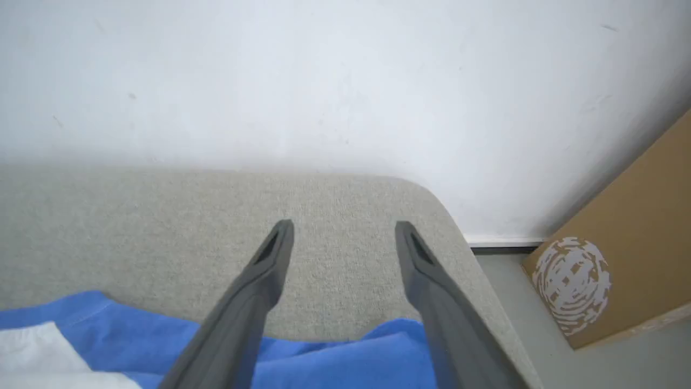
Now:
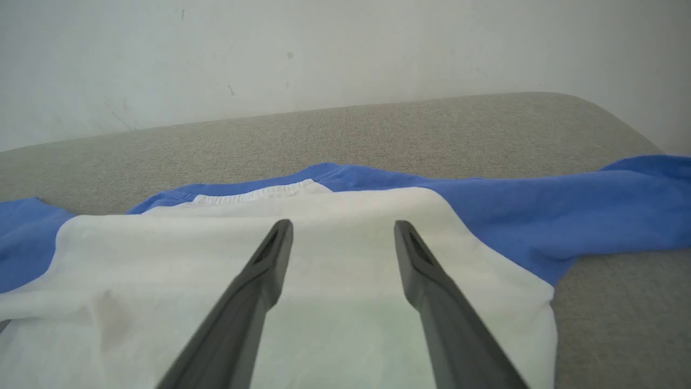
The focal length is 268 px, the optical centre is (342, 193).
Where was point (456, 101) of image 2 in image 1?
[305, 195]
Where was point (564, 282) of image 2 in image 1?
out of view
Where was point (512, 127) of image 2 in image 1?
[340, 240]
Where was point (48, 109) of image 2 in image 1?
out of view
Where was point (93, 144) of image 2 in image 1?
out of view
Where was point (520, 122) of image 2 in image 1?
[351, 233]
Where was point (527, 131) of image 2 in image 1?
[352, 246]
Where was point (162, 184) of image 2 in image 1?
out of view
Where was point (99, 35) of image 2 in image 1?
out of view
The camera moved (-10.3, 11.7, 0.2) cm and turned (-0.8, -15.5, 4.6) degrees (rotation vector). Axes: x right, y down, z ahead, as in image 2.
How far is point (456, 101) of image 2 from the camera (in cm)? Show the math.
Match in image 1: (305, 195)
Lens distortion: small
Corrected for the turn = (305, 195) rotated by (0.8, 15.5, -4.6) degrees = (378, 191)
Disparity in y = 191 - 101 = 90 px
Pixels from centre = 191 - 193 = -2 px
Depth = (focal length * move down - pixels from centre * move ahead) / disparity = (268 * 11.7 - (-2) * 0.2) / 90 = (3135.6 - (-0.4)) / 90 = 3136 / 90 = 34.8 cm
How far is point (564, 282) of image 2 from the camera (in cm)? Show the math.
Match in image 1: out of view, so can't triangulate
Estimated depth ≈ 15.8 cm
